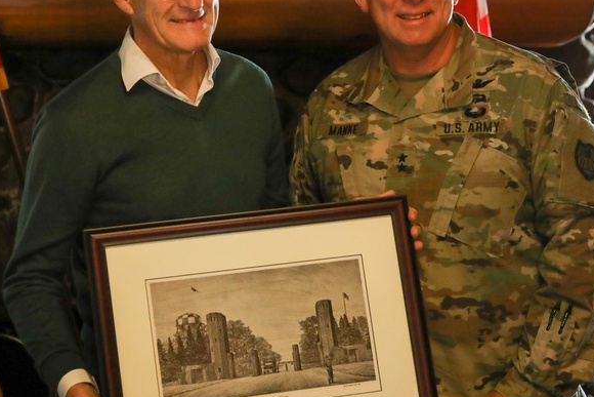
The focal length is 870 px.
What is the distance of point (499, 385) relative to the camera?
1557mm

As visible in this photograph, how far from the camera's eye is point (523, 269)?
1.61 m

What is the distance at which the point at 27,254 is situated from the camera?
155 centimetres

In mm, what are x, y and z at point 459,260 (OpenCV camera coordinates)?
(302, 114, 1611)

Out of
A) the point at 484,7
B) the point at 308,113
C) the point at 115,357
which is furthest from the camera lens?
the point at 484,7

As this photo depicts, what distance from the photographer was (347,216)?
148cm

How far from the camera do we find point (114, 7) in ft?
8.13

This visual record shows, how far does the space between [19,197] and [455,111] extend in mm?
1698

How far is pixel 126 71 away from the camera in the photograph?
1597 millimetres

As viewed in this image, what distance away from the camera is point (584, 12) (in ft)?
8.72

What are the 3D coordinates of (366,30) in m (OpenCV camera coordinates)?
(0.21, -0.51, 2.60)

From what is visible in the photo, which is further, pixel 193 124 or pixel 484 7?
pixel 484 7

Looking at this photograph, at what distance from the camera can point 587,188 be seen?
4.96 ft

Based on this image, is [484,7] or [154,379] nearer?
[154,379]

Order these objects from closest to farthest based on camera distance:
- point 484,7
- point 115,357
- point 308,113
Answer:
point 115,357, point 308,113, point 484,7

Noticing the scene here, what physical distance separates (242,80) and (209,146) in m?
0.19

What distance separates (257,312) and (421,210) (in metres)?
0.39

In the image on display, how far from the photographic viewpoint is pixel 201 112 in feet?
5.36

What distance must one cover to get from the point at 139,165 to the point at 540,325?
0.77 m

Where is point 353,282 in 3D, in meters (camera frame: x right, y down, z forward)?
(0.10, 0.14, 1.47)

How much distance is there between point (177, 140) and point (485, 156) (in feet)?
1.86

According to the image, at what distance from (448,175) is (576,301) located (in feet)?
1.04
